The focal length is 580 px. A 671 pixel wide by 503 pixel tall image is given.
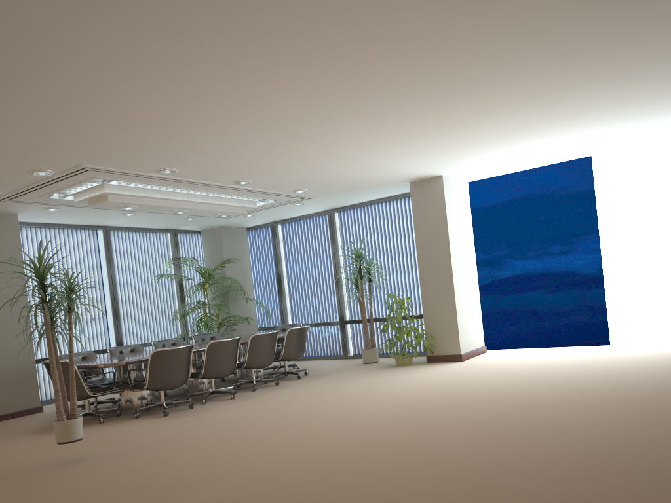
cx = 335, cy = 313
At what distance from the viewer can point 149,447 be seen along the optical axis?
220 inches

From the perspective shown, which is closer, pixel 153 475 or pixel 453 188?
pixel 153 475

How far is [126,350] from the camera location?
9.34 metres

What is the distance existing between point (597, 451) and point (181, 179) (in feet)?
19.6

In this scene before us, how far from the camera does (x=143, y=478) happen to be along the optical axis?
452 cm

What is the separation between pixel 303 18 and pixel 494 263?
32.4 meters

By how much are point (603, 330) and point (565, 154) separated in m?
27.3

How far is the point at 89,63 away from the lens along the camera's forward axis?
4.01 metres

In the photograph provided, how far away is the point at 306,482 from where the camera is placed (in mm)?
3976

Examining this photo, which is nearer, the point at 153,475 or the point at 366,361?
the point at 153,475

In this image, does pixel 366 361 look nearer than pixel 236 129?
No

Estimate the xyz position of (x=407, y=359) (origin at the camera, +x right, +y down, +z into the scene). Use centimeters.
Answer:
(122, 78, 971)

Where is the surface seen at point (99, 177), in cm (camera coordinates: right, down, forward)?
(-290, -166, 712)

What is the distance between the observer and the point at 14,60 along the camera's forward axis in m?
3.85

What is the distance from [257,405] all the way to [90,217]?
482cm

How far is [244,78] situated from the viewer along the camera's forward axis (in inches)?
180

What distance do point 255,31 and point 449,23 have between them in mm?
1333

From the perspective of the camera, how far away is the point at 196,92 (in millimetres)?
4731

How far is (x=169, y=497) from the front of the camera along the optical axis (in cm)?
397

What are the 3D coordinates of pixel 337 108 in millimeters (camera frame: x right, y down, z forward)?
(16, -1952, 5512)

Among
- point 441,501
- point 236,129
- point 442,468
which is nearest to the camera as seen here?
point 441,501

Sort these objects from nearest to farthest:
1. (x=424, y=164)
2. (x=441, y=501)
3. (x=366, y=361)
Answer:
(x=441, y=501), (x=424, y=164), (x=366, y=361)

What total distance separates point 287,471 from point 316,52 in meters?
3.09
